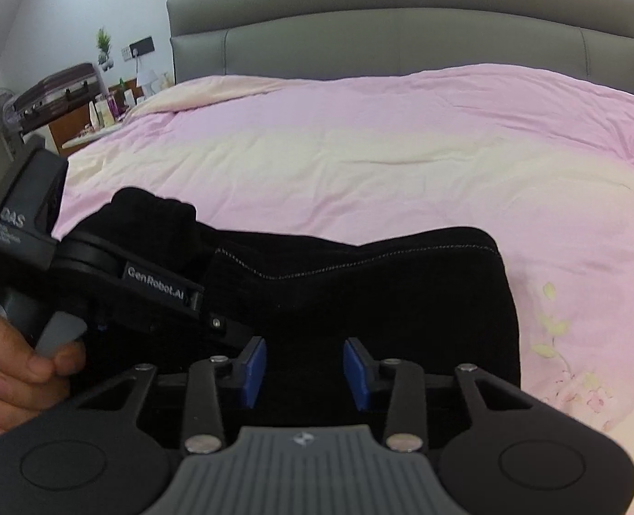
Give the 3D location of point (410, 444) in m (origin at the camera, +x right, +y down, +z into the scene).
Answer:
(0.018, 0.035, 0.056)

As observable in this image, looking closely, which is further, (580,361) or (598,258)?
(598,258)

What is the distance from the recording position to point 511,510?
0.037 metres

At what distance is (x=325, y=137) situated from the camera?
1.838 feet

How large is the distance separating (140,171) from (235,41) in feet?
2.608

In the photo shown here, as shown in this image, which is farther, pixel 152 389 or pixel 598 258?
pixel 598 258

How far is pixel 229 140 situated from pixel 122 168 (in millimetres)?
238

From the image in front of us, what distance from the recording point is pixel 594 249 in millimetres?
289

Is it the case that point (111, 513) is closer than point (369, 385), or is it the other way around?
point (111, 513)

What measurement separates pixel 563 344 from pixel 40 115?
2149mm

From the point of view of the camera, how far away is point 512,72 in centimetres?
61.6

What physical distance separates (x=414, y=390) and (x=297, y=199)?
388 mm

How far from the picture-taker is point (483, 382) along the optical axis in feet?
0.259

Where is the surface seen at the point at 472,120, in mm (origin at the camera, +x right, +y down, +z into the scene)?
(294, -259, 563)

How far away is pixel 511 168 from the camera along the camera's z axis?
0.427m

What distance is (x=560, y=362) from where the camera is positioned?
193 mm

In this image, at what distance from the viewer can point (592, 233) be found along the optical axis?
307 millimetres

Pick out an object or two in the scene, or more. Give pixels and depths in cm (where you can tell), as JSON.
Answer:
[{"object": "grey headboard", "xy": [401, 34], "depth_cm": 86.8}, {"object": "lamp", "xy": [147, 79], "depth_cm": 139.2}, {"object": "pants", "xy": [378, 295]}, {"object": "suitcase", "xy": [57, 93], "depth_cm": 125.4}]
